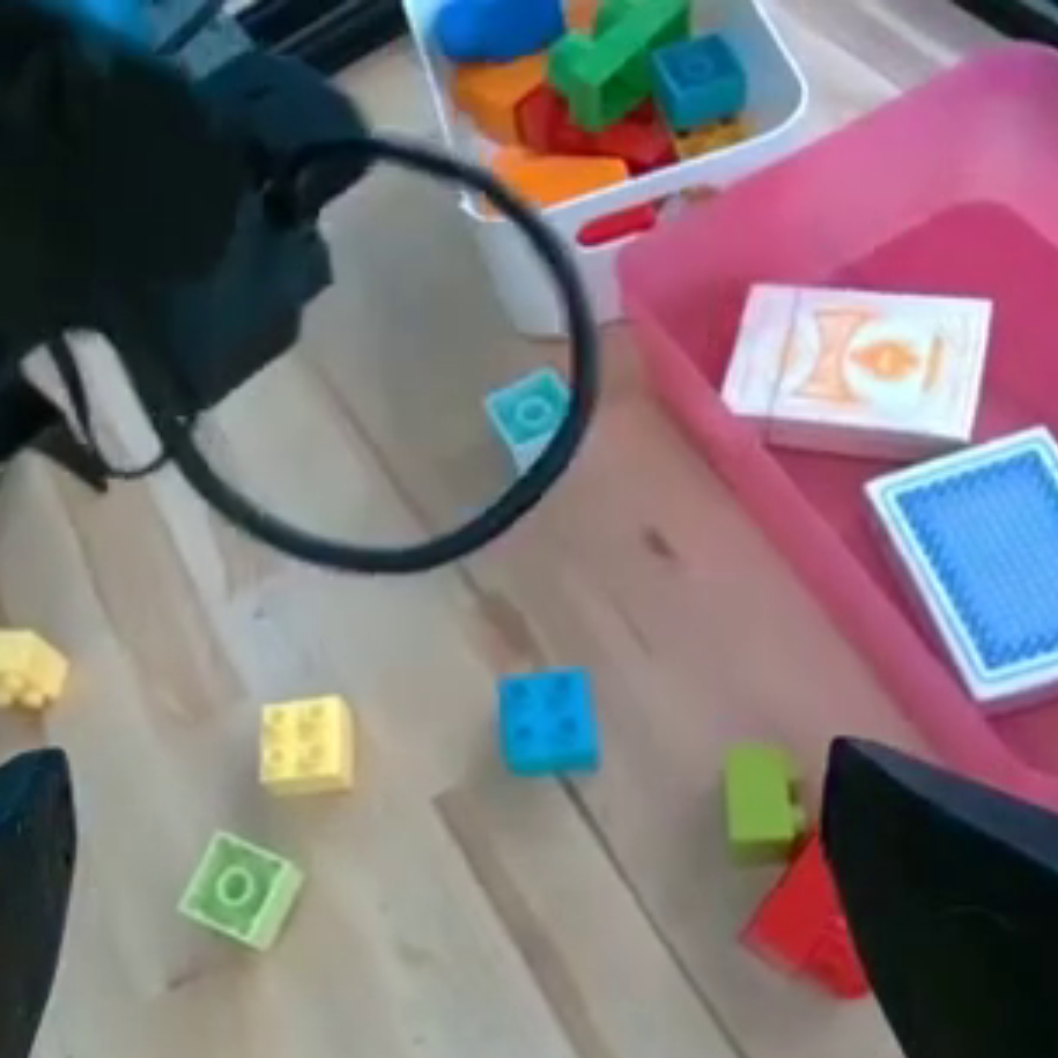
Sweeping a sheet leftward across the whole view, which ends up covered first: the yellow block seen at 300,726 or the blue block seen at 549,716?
the blue block
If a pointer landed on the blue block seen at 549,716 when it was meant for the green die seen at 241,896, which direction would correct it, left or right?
left
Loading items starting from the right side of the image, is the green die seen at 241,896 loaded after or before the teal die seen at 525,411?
after
